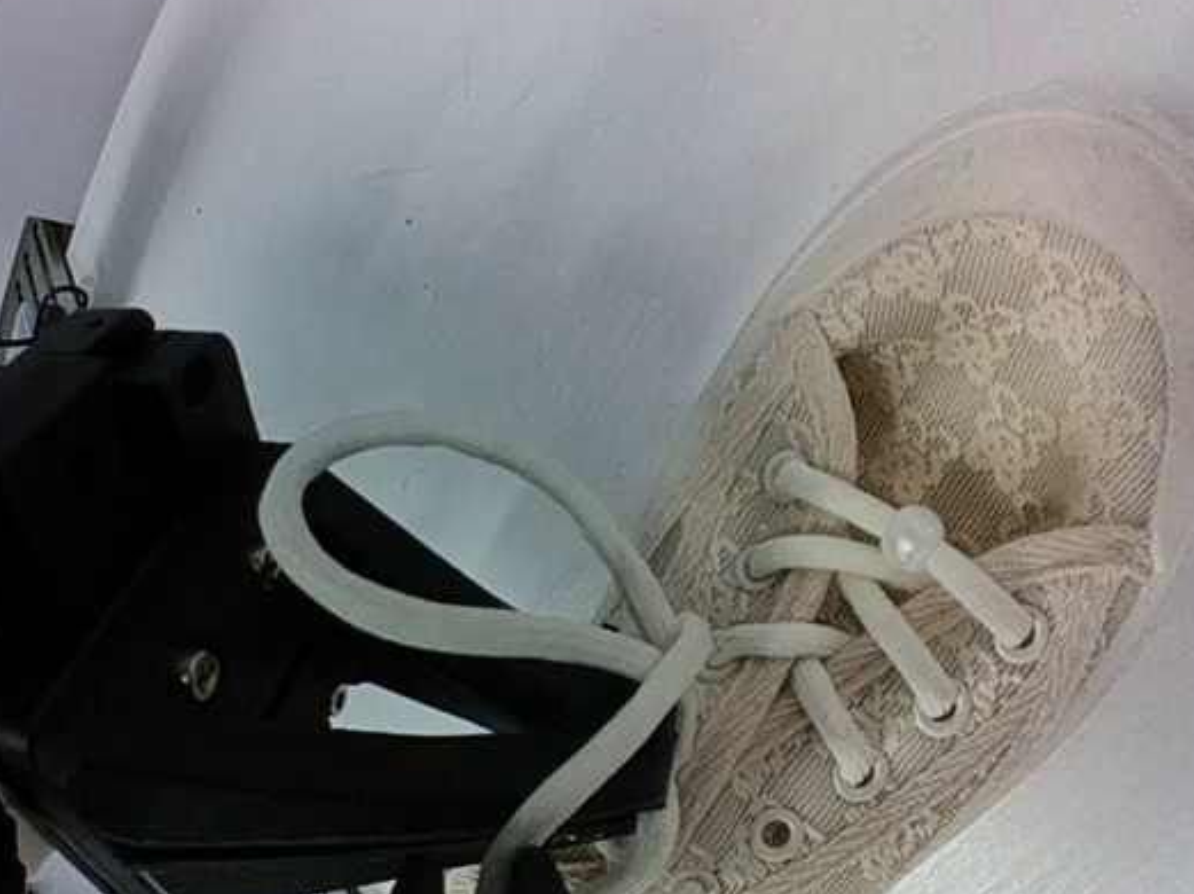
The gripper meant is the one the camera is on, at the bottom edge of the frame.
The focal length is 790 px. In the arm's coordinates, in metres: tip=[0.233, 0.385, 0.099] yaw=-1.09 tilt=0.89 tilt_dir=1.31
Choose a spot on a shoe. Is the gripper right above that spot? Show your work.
Shoe: pixel (993, 344)
Where the gripper would land: (786, 728)
Gap right in the image ≈ 0.055 m
Gap up in the image ≈ 0.073 m
Image right, in the arm's axes = (cos(yaw), sin(yaw)) = (cos(-1.09), sin(-1.09)) = (0.462, -0.887)
Image up, in the arm's axes = (-sin(yaw), cos(yaw)) = (0.887, 0.462)
Move = gap right × image right + gap up × image up = 0.055 × (0.462, -0.887) + 0.073 × (0.887, 0.462) = (0.090, -0.015) m
Target = tip + move = (0.233, 0.385) + (0.090, -0.015) = (0.323, 0.370) m
Length of the move = √(0.090² + (-0.015)²) = 0.091 m
Lined up (within 0.02 m)? 0.091 ≥ 0.02, so no
